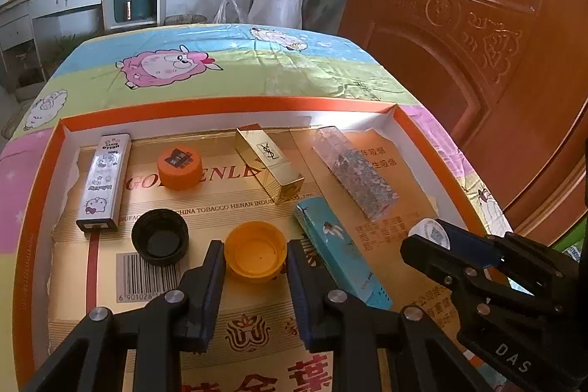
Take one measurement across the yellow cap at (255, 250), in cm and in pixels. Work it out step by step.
Physical size ≈ 3.0 cm
Opposite edges: (255, 220), (255, 282)
Apparent size = 282 − 220 = 62 px
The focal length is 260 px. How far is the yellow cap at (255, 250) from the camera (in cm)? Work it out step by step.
Depth = focal length × physical size / apparent size = 260 × 3.0 / 62 = 12.6 cm
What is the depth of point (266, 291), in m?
0.12
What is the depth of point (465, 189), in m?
0.21
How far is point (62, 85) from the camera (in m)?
0.23
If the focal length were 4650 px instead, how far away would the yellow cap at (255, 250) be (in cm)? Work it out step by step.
Depth = focal length × physical size / apparent size = 4650 × 3.0 / 62 = 225.0 cm
